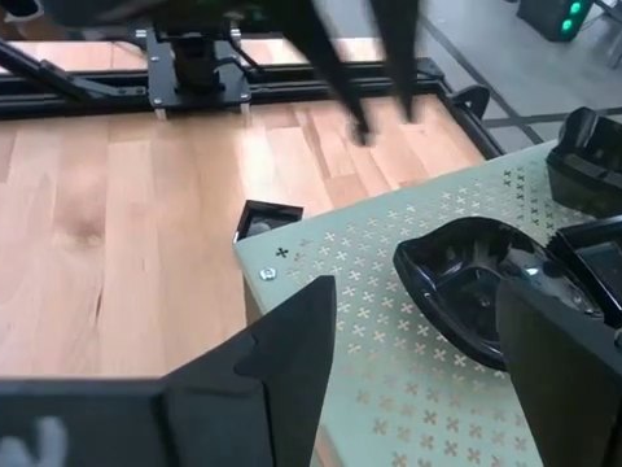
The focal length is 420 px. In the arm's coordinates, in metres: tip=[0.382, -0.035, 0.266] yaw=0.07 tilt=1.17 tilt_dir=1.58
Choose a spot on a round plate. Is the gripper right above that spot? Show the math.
Round plate: pixel (473, 288)
Going straight down, the gripper lands at: (362, 452)
Gap right in the image ≈ 0.058 m
Gap up in the image ≈ 0.083 m
Image right, in the arm's axes = (cos(yaw), sin(yaw)) = (cos(0.07), sin(0.07)) = (0.998, 0.070)
Image up, in the arm's axes = (-sin(yaw), cos(yaw)) = (-0.070, 0.998)
Move = gap right × image right + gap up × image up = 0.058 × (0.998, 0.070) + 0.083 × (-0.070, 0.998) = (0.052, 0.087) m
Goal = tip + move = (0.382, -0.035) + (0.052, 0.087) = (0.434, 0.052) m
Distance to move = √(0.052² + 0.087²) = 0.101 m
Lined up (within 0.02 m)? 0.101 ≥ 0.02, so no
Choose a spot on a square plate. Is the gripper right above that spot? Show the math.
Square plate: pixel (609, 265)
Going straight down, the gripper lands at: (362, 452)
Gap right in the image ≈ 0.149 m
Gap up in the image ≈ 0.109 m
Image right, in the arm's axes = (cos(yaw), sin(yaw)) = (cos(0.07), sin(0.07)) = (0.998, 0.070)
Image up, in the arm's axes = (-sin(yaw), cos(yaw)) = (-0.070, 0.998)
Move = gap right × image right + gap up × image up = 0.149 × (0.998, 0.070) + 0.109 × (-0.070, 0.998) = (0.141, 0.119) m
Goal = tip + move = (0.382, -0.035) + (0.141, 0.119) = (0.523, 0.084) m
Distance to move = √(0.141² + 0.119²) = 0.185 m
Lined up (within 0.02 m)? 0.185 ≥ 0.02, so no
